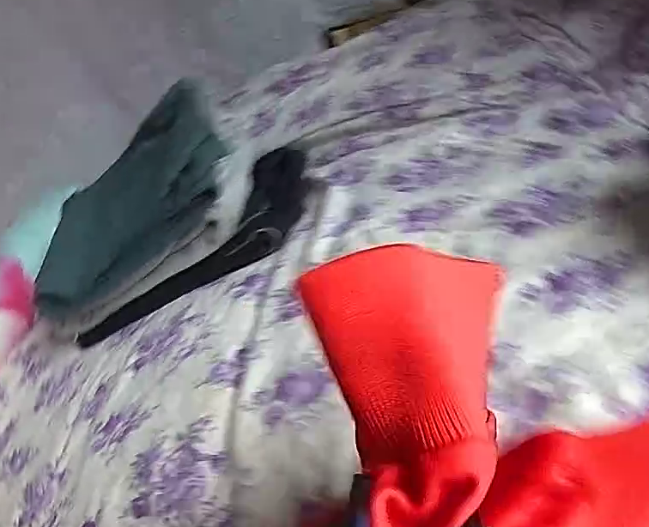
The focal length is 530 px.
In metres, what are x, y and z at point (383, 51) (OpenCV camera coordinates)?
(0.065, -0.273, 0.638)

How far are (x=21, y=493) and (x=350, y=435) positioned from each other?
0.297 metres

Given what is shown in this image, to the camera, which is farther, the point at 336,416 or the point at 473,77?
the point at 473,77

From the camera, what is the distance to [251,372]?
0.316m

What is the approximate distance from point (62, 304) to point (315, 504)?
1.265 feet

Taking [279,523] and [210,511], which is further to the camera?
[210,511]

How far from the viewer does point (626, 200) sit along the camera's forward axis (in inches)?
11.27

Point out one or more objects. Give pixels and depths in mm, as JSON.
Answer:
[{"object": "red pant leg", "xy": [412, 503], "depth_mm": 106}]

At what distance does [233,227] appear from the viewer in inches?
19.11

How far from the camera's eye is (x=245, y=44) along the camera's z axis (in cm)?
70.8

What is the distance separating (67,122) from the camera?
32.42 inches

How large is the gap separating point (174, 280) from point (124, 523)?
0.879 feet

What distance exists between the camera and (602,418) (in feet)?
0.555

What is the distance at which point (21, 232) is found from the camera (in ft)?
2.392

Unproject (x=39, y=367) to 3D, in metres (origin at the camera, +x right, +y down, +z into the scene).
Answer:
(-0.332, 0.102, 0.537)

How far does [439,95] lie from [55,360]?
50.4 cm

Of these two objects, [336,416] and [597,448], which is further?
[336,416]

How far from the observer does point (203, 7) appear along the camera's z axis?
691mm
